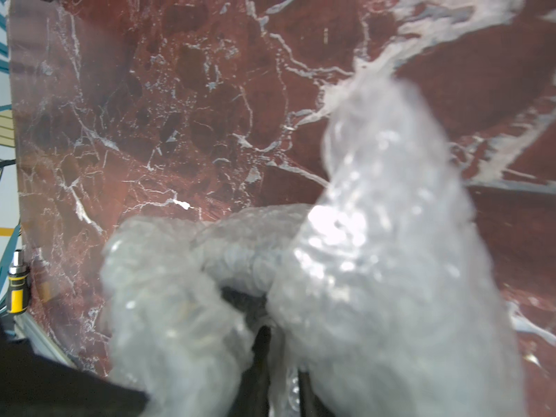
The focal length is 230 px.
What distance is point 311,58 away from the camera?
0.470 feet

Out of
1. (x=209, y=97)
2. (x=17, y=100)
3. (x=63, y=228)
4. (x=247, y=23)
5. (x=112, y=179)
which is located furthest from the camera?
(x=17, y=100)

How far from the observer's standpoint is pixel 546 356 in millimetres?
107

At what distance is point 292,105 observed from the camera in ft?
0.501

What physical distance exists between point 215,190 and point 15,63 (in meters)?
0.435

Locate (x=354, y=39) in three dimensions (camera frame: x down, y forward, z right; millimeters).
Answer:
(-89, 130, 44)

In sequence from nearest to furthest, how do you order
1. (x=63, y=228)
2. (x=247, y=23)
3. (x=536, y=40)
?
(x=536, y=40), (x=247, y=23), (x=63, y=228)

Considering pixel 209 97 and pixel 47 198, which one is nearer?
pixel 209 97

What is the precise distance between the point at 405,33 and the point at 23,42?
0.506 meters

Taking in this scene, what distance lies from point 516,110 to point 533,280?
7.3 cm

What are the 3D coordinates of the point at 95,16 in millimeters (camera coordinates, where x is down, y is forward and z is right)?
(-189, 248, -192)

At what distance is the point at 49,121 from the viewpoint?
32.8cm

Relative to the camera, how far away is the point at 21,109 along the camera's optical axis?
1.222ft

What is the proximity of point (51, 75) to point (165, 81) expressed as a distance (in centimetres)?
22.9

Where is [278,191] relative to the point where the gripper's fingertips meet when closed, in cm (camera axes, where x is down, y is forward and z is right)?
(-6.1, 6.9, -0.2)

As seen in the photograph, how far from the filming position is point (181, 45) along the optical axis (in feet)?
0.636

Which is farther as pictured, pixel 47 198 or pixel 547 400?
pixel 47 198

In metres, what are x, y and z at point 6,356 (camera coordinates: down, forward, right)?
(0.038, 0.066, -0.074)

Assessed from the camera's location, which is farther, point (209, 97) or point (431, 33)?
point (209, 97)

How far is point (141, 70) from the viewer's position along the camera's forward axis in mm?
222

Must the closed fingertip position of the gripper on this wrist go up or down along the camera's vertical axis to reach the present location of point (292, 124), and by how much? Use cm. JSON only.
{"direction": "up", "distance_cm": 10.1}

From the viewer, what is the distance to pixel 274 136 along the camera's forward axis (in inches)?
6.38

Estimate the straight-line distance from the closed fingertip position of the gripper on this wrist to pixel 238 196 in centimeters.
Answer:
11.0

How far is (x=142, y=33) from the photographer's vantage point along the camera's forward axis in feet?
0.708

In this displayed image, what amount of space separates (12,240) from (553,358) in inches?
28.73

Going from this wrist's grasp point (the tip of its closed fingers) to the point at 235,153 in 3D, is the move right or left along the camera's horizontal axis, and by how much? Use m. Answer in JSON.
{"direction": "left", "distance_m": 0.035}

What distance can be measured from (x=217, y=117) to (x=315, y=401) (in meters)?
0.177
